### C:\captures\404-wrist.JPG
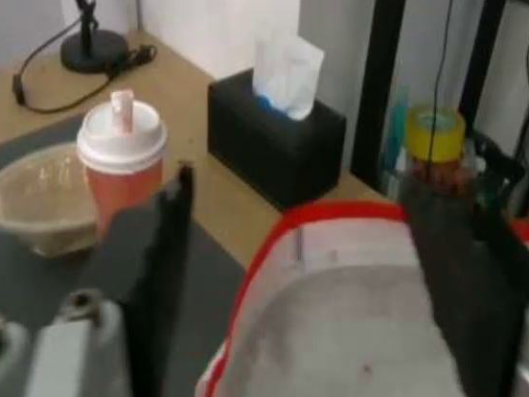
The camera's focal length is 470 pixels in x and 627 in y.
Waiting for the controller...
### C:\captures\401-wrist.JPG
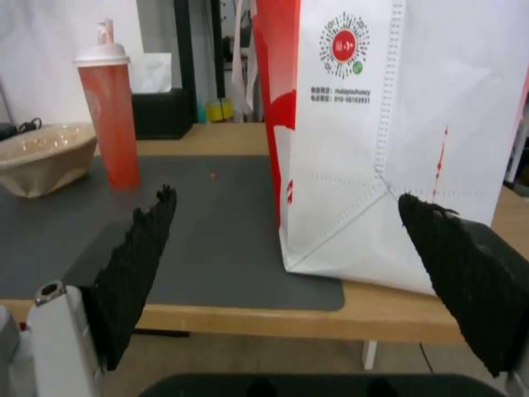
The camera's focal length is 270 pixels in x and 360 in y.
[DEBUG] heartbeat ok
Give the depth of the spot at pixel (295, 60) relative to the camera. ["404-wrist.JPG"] 0.731 m
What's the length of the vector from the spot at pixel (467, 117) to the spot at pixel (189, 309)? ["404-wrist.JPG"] 1.047 m
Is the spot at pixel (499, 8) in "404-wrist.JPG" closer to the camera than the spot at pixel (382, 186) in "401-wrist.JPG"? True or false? false
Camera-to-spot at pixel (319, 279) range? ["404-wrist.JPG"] 0.210 m
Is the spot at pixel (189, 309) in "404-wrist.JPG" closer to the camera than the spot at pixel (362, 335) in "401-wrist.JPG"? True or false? false
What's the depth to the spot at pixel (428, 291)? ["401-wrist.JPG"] 0.300 m
